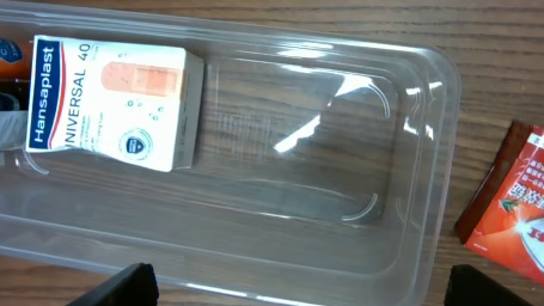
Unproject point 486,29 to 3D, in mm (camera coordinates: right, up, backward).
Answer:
(142, 82, -245)

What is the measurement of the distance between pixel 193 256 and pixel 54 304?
0.185 meters

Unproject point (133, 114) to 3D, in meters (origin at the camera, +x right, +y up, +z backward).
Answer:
(-0.087, 0.025, -0.250)

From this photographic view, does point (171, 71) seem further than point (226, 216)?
No

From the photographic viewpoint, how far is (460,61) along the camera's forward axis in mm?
251

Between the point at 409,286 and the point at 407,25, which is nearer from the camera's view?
the point at 409,286

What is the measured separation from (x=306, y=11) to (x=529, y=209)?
192 mm

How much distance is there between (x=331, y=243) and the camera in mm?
269

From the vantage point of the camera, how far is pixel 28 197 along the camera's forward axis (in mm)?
308

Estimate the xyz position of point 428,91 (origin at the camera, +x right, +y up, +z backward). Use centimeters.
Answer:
(7.1, 2.8, -17.0)

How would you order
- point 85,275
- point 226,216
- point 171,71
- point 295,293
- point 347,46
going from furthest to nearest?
1. point 85,275
2. point 226,216
3. point 171,71
4. point 295,293
5. point 347,46

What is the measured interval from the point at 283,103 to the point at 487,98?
139mm

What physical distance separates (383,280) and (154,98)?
17.3cm

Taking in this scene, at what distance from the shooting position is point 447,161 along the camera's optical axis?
0.168 meters

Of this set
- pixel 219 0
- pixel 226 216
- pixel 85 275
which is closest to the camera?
pixel 219 0

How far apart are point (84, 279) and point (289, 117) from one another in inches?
8.63

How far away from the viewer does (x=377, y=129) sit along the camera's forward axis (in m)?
0.268

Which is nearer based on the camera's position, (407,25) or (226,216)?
(407,25)

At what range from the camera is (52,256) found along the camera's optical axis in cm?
21.9

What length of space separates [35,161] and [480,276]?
0.339 meters

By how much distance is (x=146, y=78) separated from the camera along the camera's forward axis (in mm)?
247

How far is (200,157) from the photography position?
0.296 metres

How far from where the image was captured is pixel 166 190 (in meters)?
0.306
